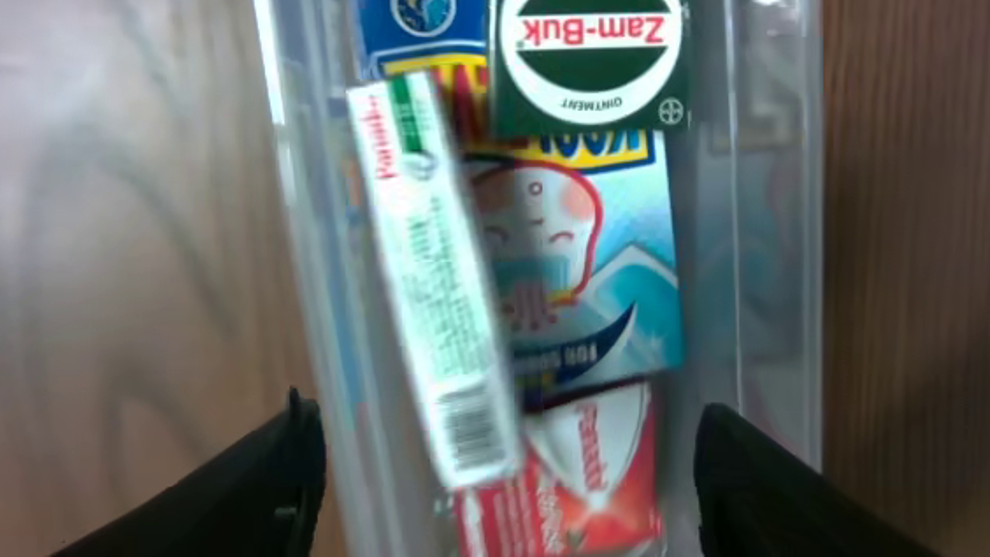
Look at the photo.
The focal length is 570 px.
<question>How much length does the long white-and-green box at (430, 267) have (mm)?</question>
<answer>I make the long white-and-green box at (430, 267) about 123 mm.</answer>
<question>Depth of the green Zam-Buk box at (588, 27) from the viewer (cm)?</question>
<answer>Maybe 18.6 cm.</answer>
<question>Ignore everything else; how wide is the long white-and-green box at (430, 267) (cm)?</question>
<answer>Best guess: 2.9 cm.</answer>
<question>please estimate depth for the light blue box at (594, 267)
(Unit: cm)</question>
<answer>About 22.0 cm from the camera.</answer>
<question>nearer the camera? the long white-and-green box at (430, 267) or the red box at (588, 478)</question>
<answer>The long white-and-green box is nearer.</answer>
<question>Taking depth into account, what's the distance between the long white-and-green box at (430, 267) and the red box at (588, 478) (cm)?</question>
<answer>Around 12.6 cm, point to point.</answer>
